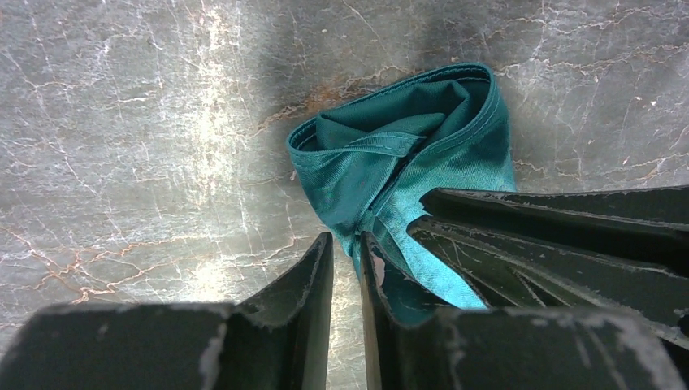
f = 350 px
**Compare the depth of the spot at <112, 238> and the spot at <19, 70>. Which is farther?**
spot at <112, 238>

**depth of the spot at <421, 94>
(Unit: cm)**
14.3

**If you measured from the camera, would the spot at <36, 290> or the spot at <274, 62> be closer?**
spot at <274, 62>

**How far back from the lens is the spot at <362, 32> (cm)?**
13.7

**Not the pixel distance, the real one: how far is the spot at <316, 141> from the spot at <19, 70> (cm)?**
10.8

**Along the viewing direction, how far away is the spot at <316, 141> (cm)?**
14.7

